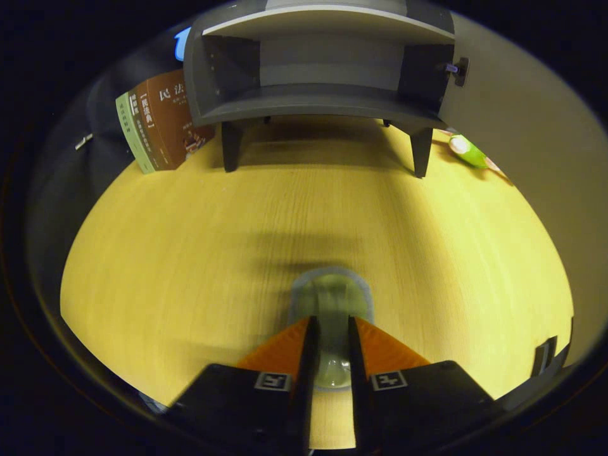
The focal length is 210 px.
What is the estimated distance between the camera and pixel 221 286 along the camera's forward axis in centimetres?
20.2

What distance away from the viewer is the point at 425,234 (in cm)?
23.2

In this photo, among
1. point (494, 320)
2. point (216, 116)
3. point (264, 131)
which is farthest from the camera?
point (264, 131)

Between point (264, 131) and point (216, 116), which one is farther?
point (264, 131)

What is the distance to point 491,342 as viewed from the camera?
0.403ft

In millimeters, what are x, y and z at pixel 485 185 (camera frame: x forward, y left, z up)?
(304, -374, 111)

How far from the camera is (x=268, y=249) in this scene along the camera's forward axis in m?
0.229

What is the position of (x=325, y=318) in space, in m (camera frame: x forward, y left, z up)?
(0.160, -0.016, -0.088)

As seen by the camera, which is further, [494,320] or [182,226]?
[182,226]

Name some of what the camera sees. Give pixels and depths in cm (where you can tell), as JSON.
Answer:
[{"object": "pale yellow wood-grain tabletop", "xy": [239, 253], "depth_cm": 22.8}, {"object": "door", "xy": [524, 145]}, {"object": "small dark knob", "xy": [462, 69]}]

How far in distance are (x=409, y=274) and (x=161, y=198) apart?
415mm

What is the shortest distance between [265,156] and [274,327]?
0.323 metres

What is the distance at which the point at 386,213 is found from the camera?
10.13 inches

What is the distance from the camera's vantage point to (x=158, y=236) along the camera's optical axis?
10.01 inches

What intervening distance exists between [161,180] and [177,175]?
46 millimetres

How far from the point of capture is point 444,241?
22.2 cm

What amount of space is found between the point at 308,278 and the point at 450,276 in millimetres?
164

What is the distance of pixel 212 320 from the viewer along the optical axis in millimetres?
177
